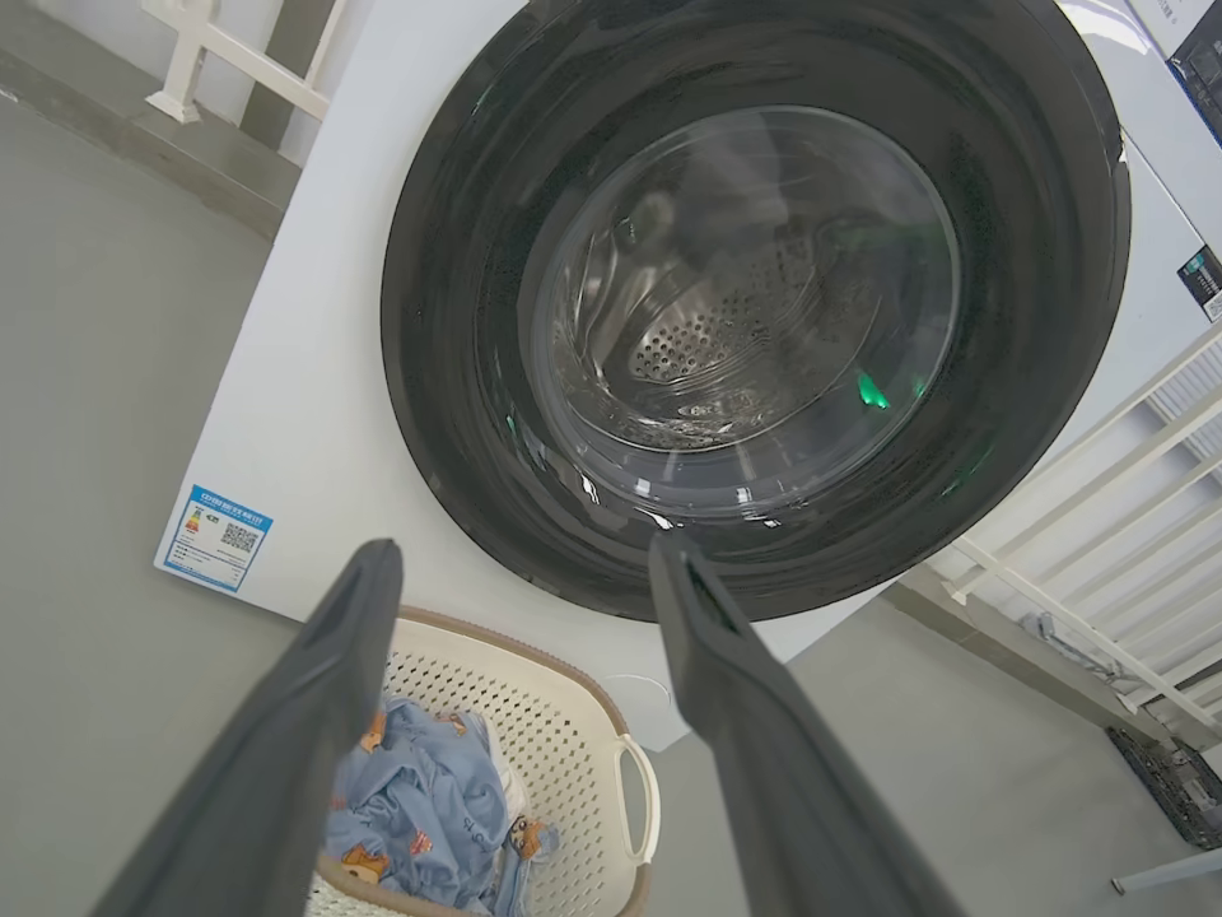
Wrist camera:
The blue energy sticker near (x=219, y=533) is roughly 6.4 cm across.
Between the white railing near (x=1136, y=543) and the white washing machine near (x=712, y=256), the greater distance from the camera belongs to the white railing.
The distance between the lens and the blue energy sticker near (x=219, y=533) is 51.1 cm.
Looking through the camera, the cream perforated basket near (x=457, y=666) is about 56.0 cm away.
